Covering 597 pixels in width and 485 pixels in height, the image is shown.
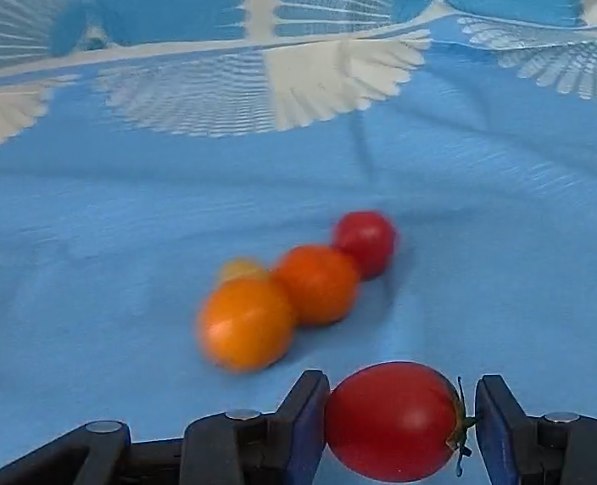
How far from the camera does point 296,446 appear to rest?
10.0cm

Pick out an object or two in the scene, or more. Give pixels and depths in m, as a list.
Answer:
- red tomato (366,242): 0.276 m

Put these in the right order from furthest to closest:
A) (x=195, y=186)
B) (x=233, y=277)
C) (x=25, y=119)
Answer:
(x=25, y=119) > (x=195, y=186) > (x=233, y=277)

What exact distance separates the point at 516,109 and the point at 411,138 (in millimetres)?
79

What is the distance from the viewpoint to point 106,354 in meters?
0.263

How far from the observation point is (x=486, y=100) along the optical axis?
393 millimetres

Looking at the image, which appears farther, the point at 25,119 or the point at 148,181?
the point at 25,119

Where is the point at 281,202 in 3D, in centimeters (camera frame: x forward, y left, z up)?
(33.1, 0.9, 2.1)

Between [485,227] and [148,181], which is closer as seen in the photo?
[485,227]

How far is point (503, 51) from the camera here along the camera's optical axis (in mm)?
434

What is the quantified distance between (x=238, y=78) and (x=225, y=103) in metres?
0.033

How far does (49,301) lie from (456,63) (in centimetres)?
31.3

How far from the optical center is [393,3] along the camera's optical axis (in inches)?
19.17

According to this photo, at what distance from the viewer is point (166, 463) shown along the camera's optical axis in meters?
0.091

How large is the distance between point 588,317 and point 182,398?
16.8cm

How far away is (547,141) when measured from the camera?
1.142 feet

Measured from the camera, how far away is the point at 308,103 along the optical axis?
16.17 inches

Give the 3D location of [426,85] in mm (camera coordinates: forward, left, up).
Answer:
(412, -84, 106)
